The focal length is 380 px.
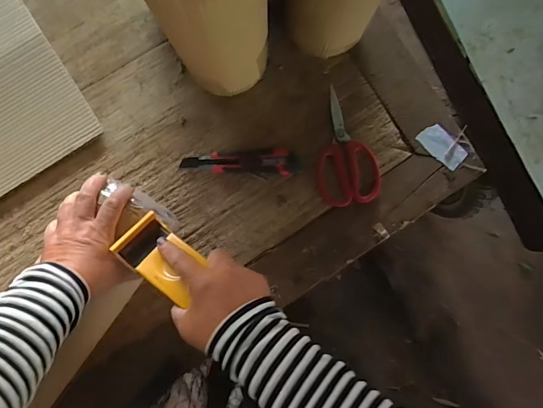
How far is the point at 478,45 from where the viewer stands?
2.675ft

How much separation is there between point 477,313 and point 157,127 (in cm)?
117.2

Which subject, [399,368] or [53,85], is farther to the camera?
[399,368]

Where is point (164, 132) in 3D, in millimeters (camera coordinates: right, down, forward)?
(-170, -114, 596)

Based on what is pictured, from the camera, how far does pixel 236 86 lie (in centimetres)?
54.5

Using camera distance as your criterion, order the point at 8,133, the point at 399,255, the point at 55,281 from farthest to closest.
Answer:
the point at 399,255, the point at 8,133, the point at 55,281

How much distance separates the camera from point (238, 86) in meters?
0.551

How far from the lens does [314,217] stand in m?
0.613

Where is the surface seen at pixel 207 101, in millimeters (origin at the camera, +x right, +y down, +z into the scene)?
(-103, -164, 604)

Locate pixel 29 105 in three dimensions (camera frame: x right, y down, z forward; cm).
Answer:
(-37.7, -15.4, 58.7)

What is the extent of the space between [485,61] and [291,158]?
0.542 m

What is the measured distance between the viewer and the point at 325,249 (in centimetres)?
61.3

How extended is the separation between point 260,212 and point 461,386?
3.695 ft

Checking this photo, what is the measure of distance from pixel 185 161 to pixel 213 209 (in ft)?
0.291

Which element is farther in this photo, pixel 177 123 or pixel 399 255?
pixel 399 255

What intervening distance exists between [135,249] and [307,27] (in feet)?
1.312

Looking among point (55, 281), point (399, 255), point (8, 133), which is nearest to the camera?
point (55, 281)

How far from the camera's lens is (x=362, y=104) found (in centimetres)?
61.6

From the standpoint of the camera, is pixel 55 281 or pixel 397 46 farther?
pixel 397 46

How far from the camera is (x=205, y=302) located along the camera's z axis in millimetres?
368

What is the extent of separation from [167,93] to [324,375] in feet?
1.539

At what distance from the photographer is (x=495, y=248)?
3.840 ft

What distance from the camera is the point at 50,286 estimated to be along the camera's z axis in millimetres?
380
